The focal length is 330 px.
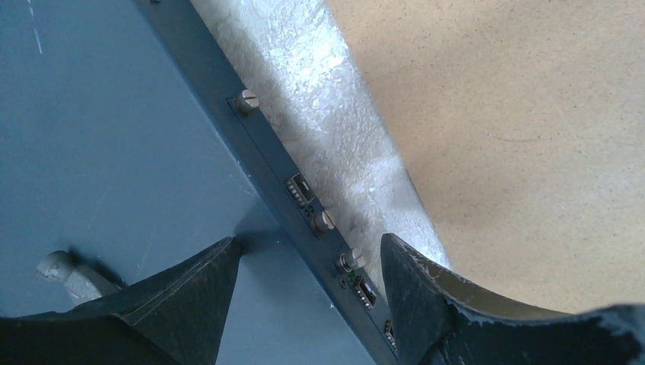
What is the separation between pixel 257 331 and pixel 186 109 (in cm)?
11.1

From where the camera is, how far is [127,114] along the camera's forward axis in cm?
14.8

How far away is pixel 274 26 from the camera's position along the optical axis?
15.8 cm

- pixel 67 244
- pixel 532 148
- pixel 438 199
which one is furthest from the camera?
pixel 67 244

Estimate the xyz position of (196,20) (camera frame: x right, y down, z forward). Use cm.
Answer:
(-6.6, -8.3, 16.2)

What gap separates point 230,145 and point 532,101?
4.95 inches

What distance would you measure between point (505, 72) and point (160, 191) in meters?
0.162

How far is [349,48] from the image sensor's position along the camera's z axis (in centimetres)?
15.0

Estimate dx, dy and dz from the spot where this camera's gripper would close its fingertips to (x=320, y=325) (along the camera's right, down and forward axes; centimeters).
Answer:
(0.5, 4.0, 0.2)

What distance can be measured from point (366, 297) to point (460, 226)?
0.189ft

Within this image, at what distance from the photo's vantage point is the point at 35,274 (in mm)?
218

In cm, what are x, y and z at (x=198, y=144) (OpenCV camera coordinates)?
(-5.5, -1.8, 14.0)

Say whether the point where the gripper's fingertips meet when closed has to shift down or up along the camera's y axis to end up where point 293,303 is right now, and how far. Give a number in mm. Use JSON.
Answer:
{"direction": "down", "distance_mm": 29}

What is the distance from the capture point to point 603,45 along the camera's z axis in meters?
0.119

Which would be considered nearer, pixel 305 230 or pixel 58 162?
pixel 305 230

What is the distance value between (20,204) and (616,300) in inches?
12.78

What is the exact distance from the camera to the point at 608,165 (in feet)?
0.428

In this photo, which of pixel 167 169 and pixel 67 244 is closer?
pixel 167 169

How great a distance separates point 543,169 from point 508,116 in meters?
0.028

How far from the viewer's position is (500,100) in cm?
13.6

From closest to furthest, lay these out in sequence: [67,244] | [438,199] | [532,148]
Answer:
[532,148] → [438,199] → [67,244]

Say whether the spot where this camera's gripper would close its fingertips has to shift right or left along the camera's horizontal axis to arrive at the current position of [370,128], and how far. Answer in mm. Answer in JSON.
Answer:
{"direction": "right", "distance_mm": 28}

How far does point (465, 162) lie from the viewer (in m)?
0.148

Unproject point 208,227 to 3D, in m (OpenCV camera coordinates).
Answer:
(-0.056, 0.020, 0.153)

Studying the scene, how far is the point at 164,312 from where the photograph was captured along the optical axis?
0.255ft

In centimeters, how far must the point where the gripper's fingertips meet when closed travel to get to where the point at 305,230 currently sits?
0.6

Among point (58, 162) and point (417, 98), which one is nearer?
point (417, 98)
